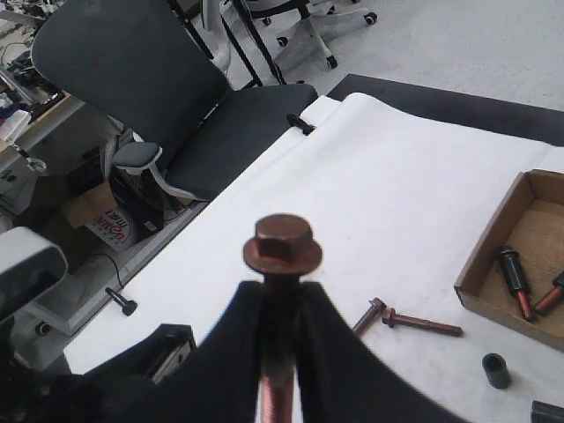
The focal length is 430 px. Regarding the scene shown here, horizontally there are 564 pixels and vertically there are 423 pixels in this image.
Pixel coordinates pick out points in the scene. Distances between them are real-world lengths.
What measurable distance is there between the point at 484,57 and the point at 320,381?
2.003 m

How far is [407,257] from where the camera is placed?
49.0 centimetres

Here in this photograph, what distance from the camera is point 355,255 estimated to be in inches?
20.70

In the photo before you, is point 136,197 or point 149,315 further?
point 136,197

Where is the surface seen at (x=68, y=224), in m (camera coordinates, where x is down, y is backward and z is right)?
(0.145, -2.022, -0.996)

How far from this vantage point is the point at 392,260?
19.57 inches

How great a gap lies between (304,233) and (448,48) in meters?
2.099

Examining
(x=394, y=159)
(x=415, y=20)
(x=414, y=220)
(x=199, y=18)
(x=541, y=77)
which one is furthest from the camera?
(x=415, y=20)

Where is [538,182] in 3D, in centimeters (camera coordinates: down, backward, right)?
(-1.0, -44.5, 26.2)

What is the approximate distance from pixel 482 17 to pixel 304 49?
996mm

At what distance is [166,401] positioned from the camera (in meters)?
0.064

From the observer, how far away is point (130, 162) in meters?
1.166

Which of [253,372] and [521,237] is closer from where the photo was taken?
[253,372]

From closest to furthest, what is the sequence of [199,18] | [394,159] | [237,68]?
1. [394,159]
2. [199,18]
3. [237,68]

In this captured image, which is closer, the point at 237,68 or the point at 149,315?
the point at 149,315

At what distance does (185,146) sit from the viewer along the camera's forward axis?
1598 mm

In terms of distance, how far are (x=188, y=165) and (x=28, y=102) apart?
28.07 inches

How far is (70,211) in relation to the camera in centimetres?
191.4

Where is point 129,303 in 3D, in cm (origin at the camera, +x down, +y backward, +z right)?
(16.6, -65.3, -23.0)

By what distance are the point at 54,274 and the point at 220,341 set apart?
13.9 centimetres

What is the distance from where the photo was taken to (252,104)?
5.136ft

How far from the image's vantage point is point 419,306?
44.6 cm

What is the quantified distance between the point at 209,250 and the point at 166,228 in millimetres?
1509
